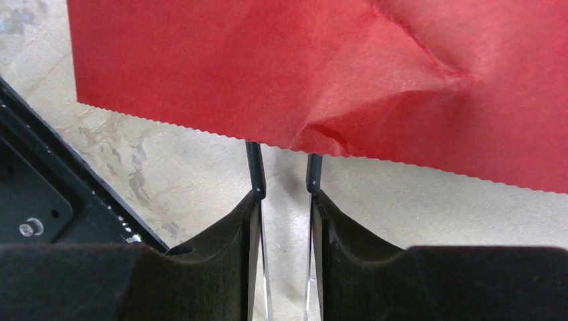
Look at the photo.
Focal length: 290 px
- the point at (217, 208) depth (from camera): 18.5cm
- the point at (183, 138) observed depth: 17.6cm
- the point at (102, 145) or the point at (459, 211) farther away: the point at (102, 145)
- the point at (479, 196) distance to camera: 15.7cm
